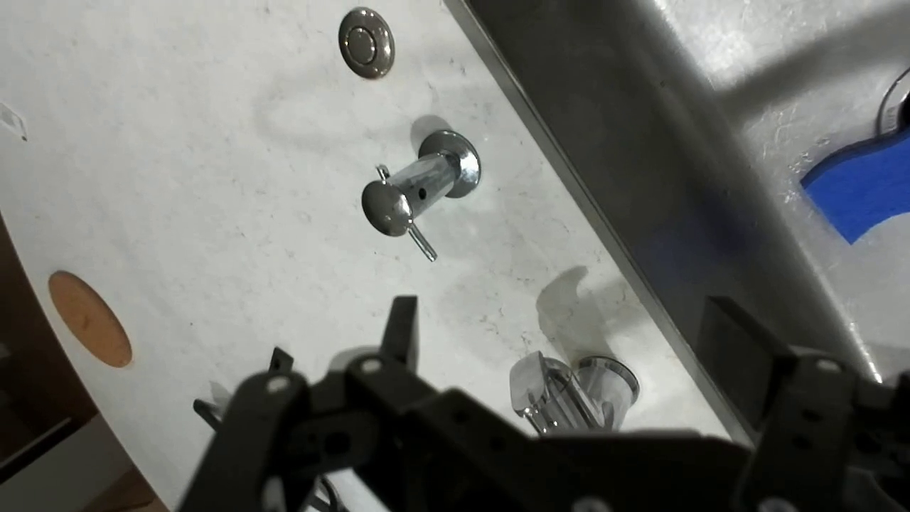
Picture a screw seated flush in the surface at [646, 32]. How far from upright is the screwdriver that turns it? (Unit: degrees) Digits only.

45

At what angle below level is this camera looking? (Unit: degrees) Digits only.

48

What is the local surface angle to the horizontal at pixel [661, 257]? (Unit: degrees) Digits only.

89

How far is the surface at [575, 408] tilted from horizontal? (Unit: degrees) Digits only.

88

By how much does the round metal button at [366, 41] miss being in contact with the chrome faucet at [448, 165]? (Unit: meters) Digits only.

0.053

